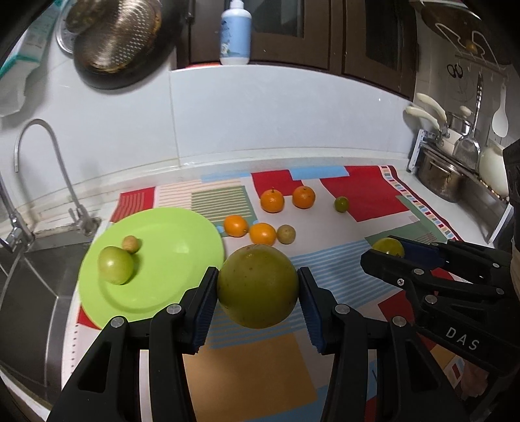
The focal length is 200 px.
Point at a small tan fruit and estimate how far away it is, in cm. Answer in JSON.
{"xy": [131, 243], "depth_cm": 24.1}
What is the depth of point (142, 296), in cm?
20.0
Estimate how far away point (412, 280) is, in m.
0.086
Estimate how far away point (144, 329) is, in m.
0.065
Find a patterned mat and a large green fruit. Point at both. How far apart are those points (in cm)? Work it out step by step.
Patterned mat: pixel (374, 195), depth ~ 39.8 cm
Large green fruit: pixel (257, 286), depth ~ 9.2 cm
Difference across the image ~ 28.0 cm
Depth difference = 39.8 - 9.2 = 30.6 cm
Total distance = sqrt(difference across the image**2 + depth difference**2) = sqrt(28.0**2 + 30.6**2) = 41.5 cm
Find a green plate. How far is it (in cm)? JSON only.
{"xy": [169, 260], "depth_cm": 24.8}
